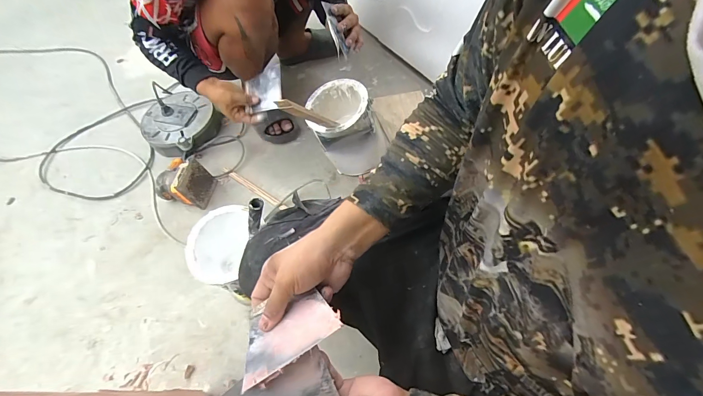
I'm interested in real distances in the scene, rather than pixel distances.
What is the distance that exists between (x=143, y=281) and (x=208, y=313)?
0.202 meters

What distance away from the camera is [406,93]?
107.0 centimetres

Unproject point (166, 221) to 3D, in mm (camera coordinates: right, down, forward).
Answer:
(-520, 67, 948)

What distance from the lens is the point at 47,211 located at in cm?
96.7

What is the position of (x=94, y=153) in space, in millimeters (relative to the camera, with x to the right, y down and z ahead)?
(-814, -143, 1070)

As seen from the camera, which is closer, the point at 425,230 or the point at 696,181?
the point at 696,181

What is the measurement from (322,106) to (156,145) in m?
0.526

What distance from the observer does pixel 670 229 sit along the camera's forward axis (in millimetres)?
176

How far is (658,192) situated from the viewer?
180 millimetres

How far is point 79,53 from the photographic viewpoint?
1.311m

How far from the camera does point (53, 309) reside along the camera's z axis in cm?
82.6

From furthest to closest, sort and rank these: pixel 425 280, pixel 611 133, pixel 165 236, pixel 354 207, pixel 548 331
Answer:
pixel 165 236 → pixel 425 280 → pixel 354 207 → pixel 548 331 → pixel 611 133

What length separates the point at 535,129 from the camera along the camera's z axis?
0.240 m

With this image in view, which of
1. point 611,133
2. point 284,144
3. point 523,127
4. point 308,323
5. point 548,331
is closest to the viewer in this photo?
point 611,133

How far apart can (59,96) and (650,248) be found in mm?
1645

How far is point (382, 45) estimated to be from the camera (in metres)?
1.146

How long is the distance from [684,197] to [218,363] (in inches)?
32.25

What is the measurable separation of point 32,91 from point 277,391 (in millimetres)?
1552

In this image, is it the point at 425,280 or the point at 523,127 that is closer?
the point at 523,127

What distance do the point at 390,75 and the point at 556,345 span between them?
3.287 ft

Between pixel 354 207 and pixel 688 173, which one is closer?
pixel 688 173

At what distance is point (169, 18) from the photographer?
750 mm

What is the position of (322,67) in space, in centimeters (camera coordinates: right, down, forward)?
(-10.5, -46.8, 121.2)
